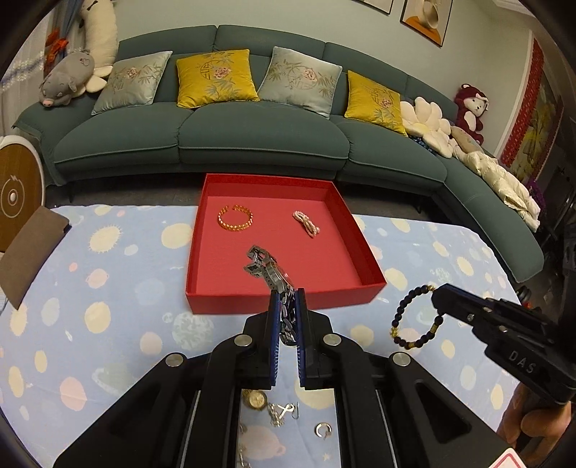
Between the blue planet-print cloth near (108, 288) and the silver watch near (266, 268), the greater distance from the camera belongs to the blue planet-print cloth.
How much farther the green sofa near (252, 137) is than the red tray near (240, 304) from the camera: 21 in.
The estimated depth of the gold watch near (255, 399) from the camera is 7 in.
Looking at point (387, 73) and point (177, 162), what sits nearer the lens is point (177, 162).
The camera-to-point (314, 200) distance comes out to 18 in.
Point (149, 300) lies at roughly 9 in from the camera.
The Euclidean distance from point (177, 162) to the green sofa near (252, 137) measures 13 in.
